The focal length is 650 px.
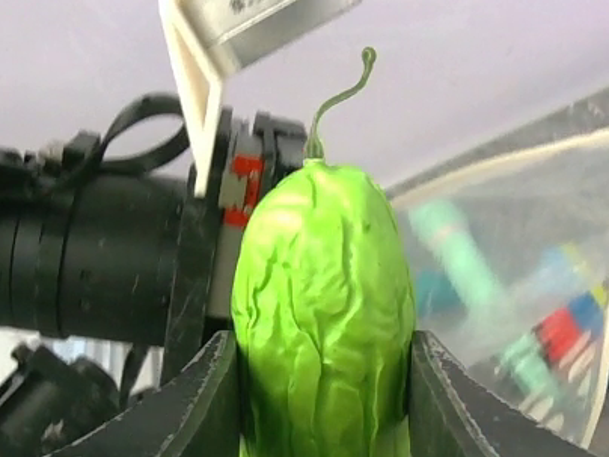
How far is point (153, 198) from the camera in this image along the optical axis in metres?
0.20

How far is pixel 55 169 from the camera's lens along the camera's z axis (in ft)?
0.66

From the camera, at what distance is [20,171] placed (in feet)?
0.64

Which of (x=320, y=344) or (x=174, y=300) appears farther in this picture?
(x=174, y=300)

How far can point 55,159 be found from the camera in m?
0.20

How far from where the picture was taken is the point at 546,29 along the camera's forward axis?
689 millimetres

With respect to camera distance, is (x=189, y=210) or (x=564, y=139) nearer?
(x=189, y=210)

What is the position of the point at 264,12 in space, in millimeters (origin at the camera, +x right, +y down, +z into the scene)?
(-9, -52, 163)

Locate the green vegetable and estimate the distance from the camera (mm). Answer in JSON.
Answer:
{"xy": [324, 285], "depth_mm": 125}

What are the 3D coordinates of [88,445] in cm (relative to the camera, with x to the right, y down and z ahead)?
(-2.7, 2.8, 8.2)

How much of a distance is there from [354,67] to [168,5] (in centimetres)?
52.6

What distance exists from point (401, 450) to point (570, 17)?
66.8 centimetres

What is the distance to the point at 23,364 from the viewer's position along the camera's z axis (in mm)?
396

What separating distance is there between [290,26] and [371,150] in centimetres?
56.7

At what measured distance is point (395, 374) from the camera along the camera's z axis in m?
0.13

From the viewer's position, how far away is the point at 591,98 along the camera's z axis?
0.65 m

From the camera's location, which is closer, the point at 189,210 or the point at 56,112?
the point at 189,210

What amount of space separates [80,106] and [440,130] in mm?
376
